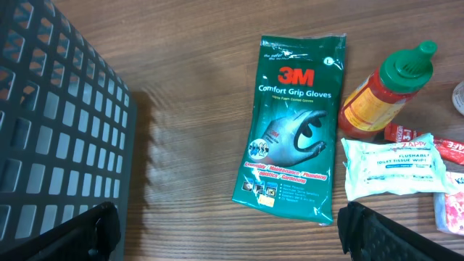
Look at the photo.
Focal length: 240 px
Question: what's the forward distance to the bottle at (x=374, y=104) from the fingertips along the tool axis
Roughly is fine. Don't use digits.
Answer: seven inches

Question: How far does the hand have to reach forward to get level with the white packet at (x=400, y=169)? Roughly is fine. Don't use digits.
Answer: seven inches

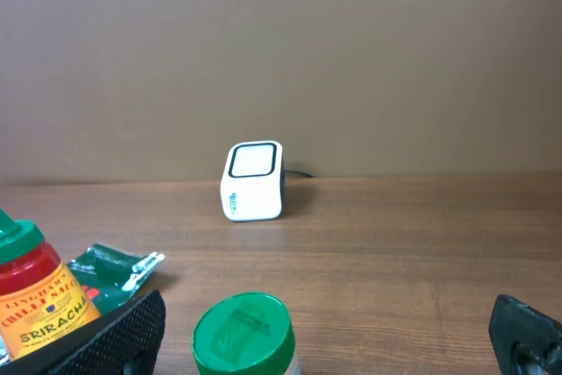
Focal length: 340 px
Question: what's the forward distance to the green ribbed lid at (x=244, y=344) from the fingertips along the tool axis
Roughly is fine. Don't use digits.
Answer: three inches

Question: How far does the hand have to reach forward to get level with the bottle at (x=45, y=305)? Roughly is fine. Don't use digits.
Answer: four inches

